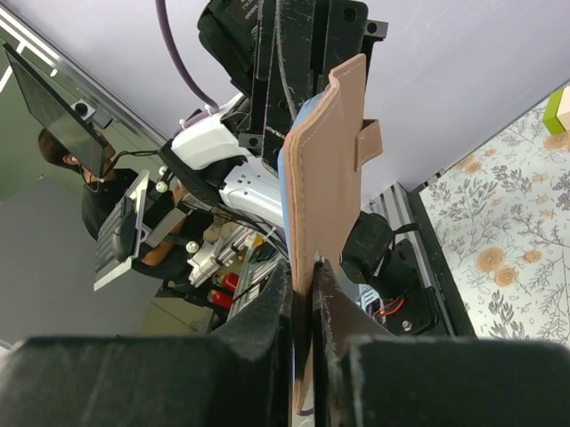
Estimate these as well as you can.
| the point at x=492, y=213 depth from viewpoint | 0.543 metres |
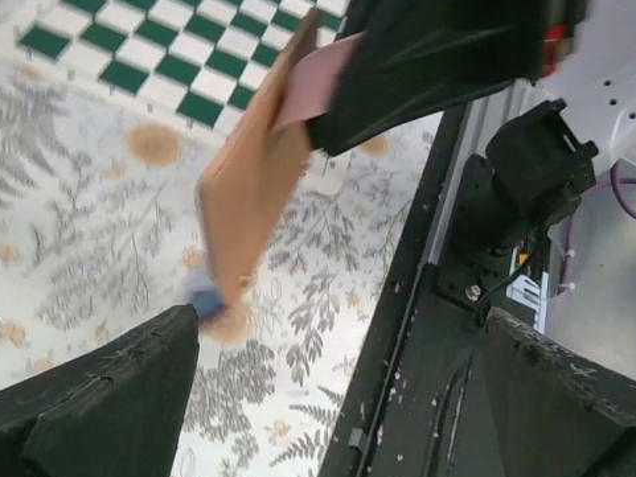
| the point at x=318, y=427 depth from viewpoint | 0.412 metres |
